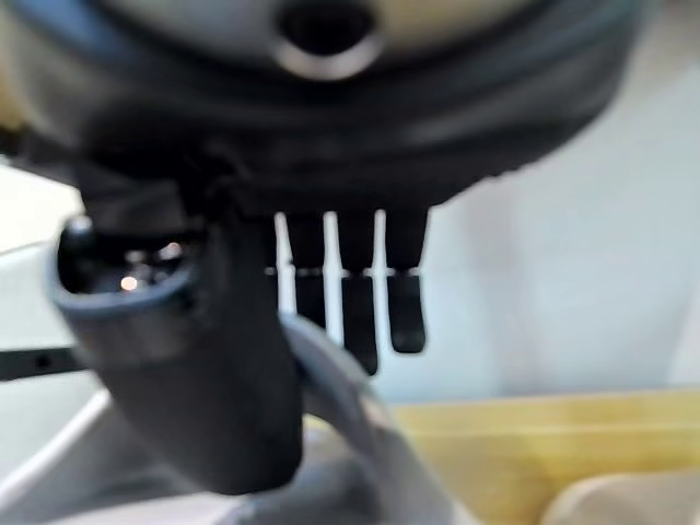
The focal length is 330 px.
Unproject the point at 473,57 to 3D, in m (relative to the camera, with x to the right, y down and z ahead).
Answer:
(0.016, -0.029, 0.044)

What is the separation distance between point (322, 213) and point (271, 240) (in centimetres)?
2.2

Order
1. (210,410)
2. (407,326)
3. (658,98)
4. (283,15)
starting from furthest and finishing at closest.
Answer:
(658,98), (407,326), (210,410), (283,15)

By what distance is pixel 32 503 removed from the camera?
0.120 m

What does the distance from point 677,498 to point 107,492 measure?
219 millimetres

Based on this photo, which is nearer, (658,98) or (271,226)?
(271,226)

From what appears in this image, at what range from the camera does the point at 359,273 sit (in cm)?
13.7

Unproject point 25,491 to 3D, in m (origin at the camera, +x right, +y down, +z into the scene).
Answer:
(-0.121, 0.082, 0.120)

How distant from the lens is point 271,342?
7.1 cm

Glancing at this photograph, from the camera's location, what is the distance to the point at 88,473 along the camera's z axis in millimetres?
116

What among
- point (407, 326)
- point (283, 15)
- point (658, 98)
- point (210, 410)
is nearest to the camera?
point (283, 15)

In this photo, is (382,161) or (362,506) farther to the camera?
(362,506)

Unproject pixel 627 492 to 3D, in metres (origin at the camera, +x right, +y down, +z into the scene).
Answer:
(0.122, 0.096, 0.142)

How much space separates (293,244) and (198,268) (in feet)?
0.225

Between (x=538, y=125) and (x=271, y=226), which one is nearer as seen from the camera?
(x=538, y=125)

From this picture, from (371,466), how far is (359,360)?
0.042 m

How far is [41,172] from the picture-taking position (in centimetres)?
9.3

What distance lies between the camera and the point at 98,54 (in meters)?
0.040

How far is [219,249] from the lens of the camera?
5.8cm

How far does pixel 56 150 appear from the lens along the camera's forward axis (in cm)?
5.0

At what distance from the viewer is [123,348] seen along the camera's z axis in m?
0.052

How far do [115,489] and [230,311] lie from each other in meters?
0.099

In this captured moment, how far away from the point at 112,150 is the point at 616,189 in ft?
0.790
